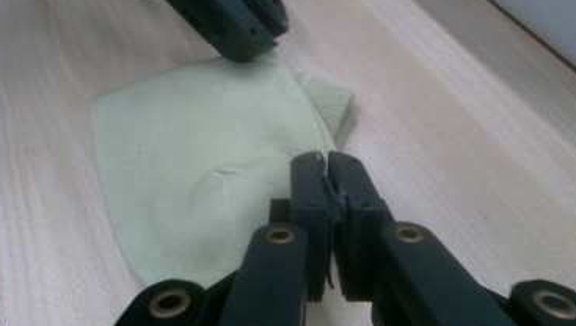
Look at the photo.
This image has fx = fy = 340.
1. please estimate depth for the cloth at pixel 187,149
Measure in cm.
The cloth at pixel 187,149 sits about 12.5cm away.
2. So how far away from us is the ribbed cuff at pixel 330,102 in this picture in cm?
Approximately 12.8cm.
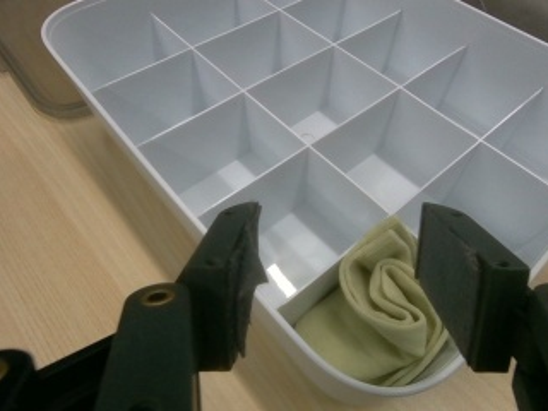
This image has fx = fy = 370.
3. please estimate depth for the rolled pale yellow-green cloth at pixel 379,309
Measure in cm.
The rolled pale yellow-green cloth at pixel 379,309 sits about 16.3cm away.
4. So how far away from us is the lid at pixel 14,43 in this picture in cm?
Approximately 36.5cm.
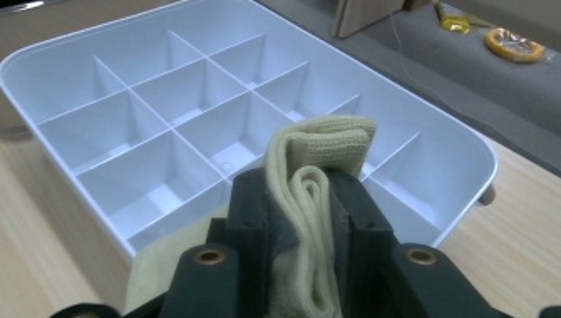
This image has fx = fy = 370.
5. please estimate depth for the white divided tray at pixel 37,62
Measure in cm.
The white divided tray at pixel 37,62 sits about 28.1cm away.
6. So how far away from us is the brown translucent lid at pixel 12,24 in this picture in cm?
Approximately 42.4cm.
